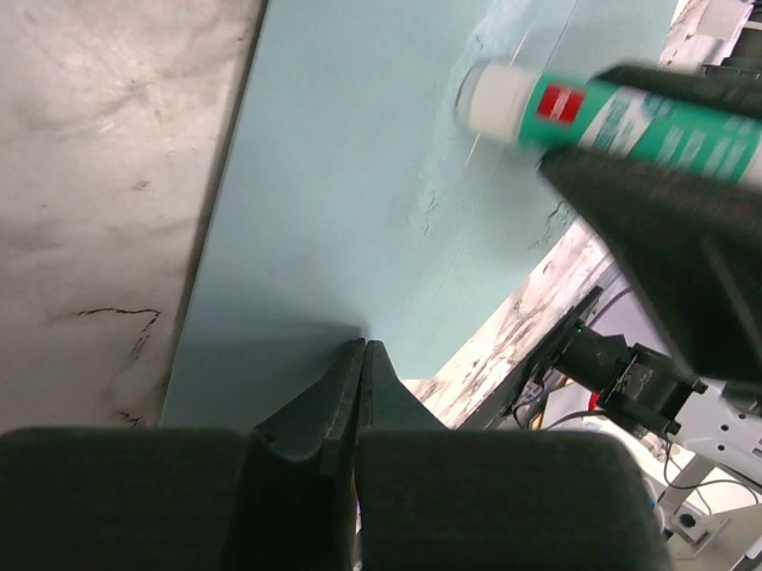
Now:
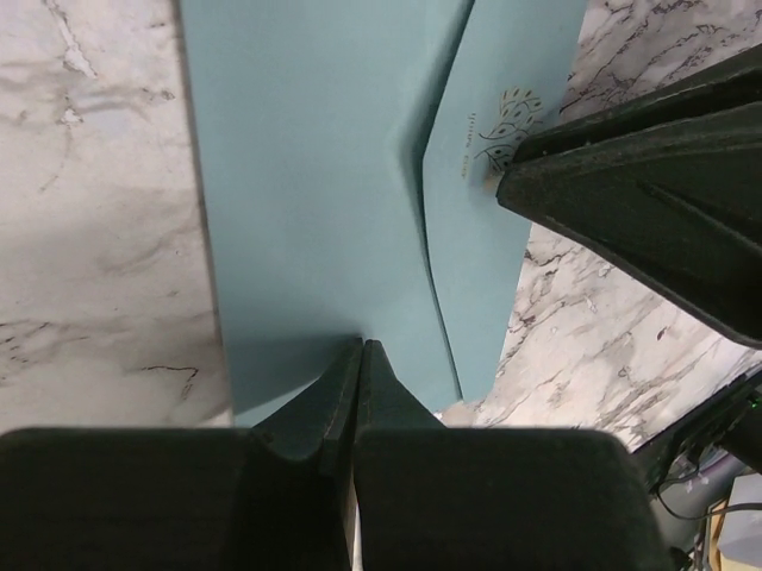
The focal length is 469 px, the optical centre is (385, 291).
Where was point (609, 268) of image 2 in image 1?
[536, 199]
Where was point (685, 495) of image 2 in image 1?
[522, 413]
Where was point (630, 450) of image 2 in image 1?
[501, 378]
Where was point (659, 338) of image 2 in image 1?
[543, 272]
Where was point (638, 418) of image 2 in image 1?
[514, 348]
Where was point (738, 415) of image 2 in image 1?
[569, 340]
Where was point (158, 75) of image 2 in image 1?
out of view
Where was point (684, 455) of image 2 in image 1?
[532, 378]
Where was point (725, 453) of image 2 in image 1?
[549, 374]
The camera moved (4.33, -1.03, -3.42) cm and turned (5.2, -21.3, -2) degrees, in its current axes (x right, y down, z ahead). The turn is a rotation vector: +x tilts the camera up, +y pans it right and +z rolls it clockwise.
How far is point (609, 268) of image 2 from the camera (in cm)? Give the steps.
Same point in image 1: (536, 199)
Lens distortion: small
With the camera's turn undone = (536, 199) rotated by (-5.2, 21.3, 2) degrees = (766, 237)
Shift in x = 766 − 609 = 157 px
Pixels from centre = 766 − 385 = 381 px
Depth = (focal length × move right − pixels from centre × move ahead) / shift = (469 × 4.33 − 381 × (-3.42)) / 157 = (2030.77 − (-1303.02)) / 157 = 3333.79 / 157 = 21.2 cm
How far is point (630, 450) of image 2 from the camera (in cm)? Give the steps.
Same point in image 1: (501, 378)
Lens distortion: small
With the camera's turn undone = (501, 378) rotated by (-5.2, 21.3, 2) degrees = (717, 453)
Shift in x = 717 − 630 = 87 px
Pixels from centre = 717 − 385 = 332 px
Depth = (focal length × move right − pixels from centre × move ahead) / shift = (469 × 4.33 − 332 × (-3.42)) / 87 = (2030.77 − (-1135.44)) / 87 = 3166.21 / 87 = 36.4 cm
